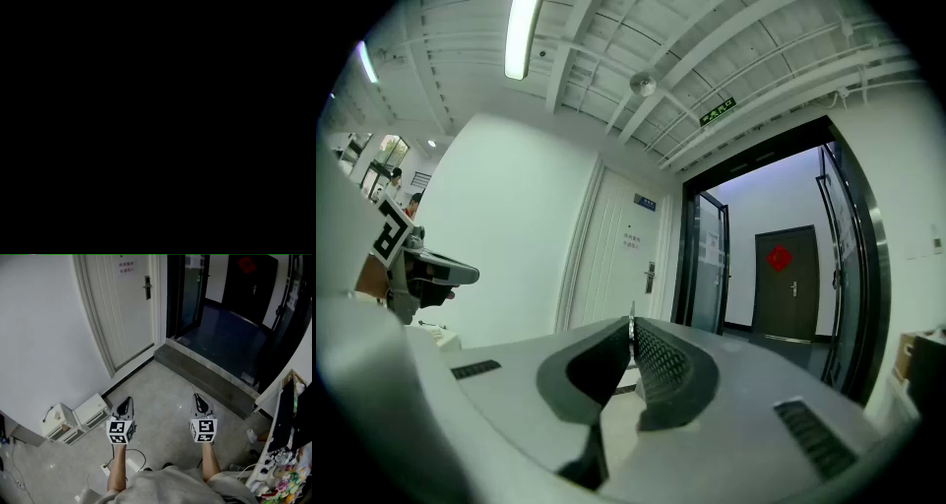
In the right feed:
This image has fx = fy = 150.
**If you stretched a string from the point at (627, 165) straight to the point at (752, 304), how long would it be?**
Around 3.74 m.

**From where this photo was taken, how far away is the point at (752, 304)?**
2.72 m.

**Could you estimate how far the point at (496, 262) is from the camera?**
0.87 m or so.

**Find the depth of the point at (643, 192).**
The depth is 1.68 m.

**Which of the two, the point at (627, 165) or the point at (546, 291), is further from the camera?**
The point at (627, 165), I'd say.

